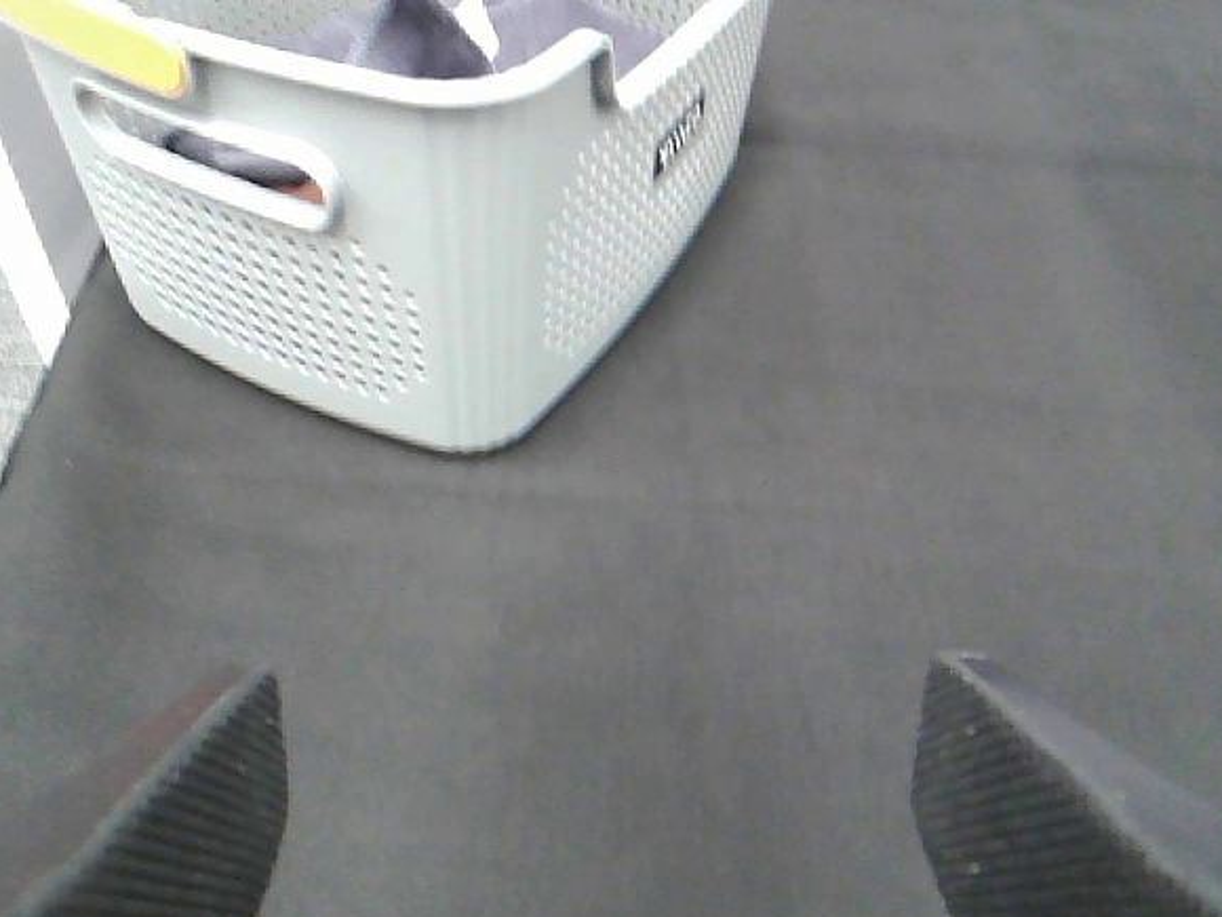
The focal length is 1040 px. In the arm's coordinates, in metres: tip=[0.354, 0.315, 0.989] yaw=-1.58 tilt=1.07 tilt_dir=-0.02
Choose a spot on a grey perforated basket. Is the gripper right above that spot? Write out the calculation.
Grey perforated basket: at (506, 211)
Spot straight below the gripper: below the image
Error right in the image ≈ -0.029 m
Error up in the image ≈ 0.268 m
Image right, in the arm's axes = (cos(yaw), sin(yaw)) = (cos(-1.58), sin(-1.58)) = (-0.009, -1.000)
Image up, in the arm's axes = (-sin(yaw), cos(yaw)) = (1.000, -0.009)
Move = error right × image right + error up × image up = -0.029 × (-0.009, -1.000) + 0.268 × (1.000, -0.009) = (0.268, 0.027) m
Goal = tip + move = (0.354, 0.315) + (0.268, 0.027) = (0.622, 0.342) m
Length of the move = √(0.268² + 0.027²) = 0.269 m
Lined up (within 0.02 m)? 0.269 ≥ 0.02, so no
